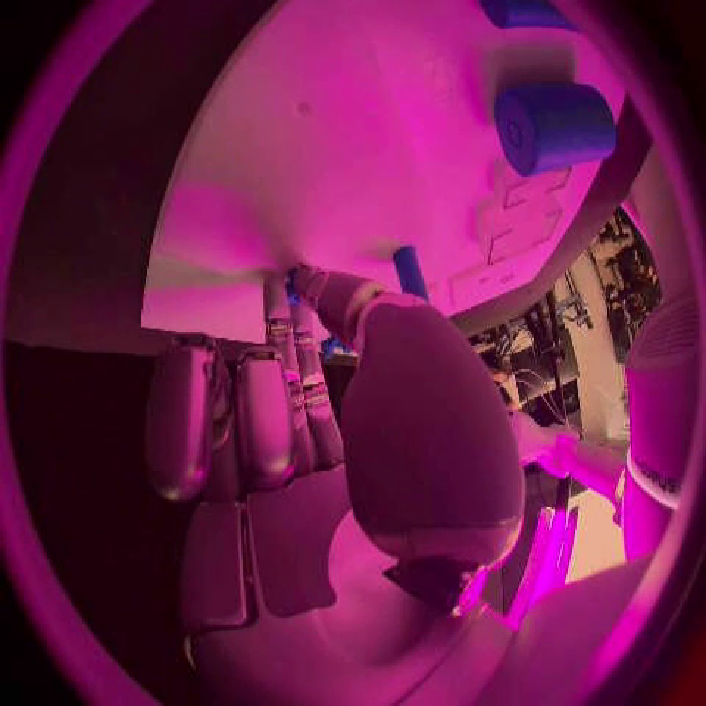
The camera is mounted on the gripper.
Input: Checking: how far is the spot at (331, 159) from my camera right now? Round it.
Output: Estimated at 0.07 m.
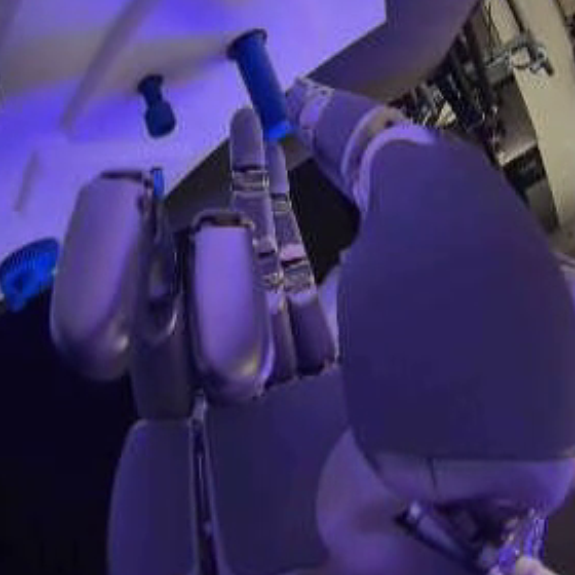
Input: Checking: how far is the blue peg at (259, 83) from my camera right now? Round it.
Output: Estimated at 0.12 m.
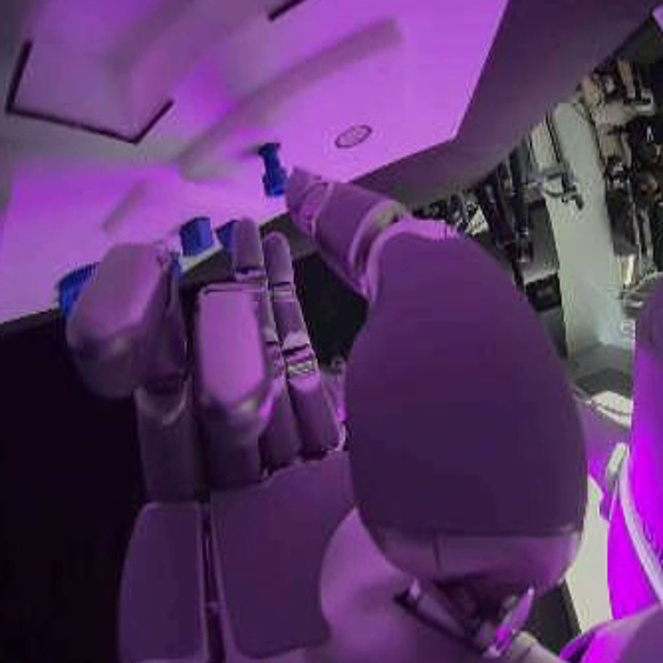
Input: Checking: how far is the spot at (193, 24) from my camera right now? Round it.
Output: Estimated at 0.04 m.
